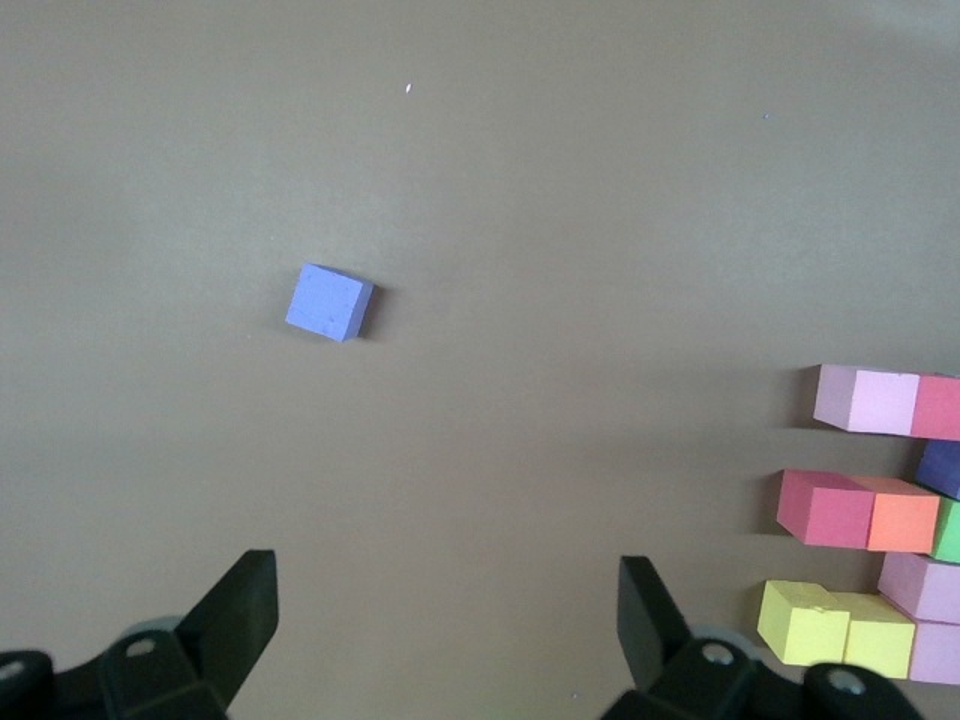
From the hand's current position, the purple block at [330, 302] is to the left.
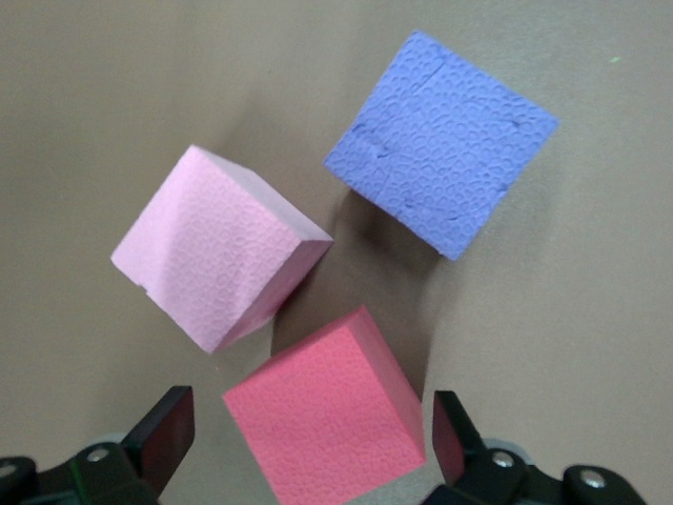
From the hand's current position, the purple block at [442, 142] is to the right.
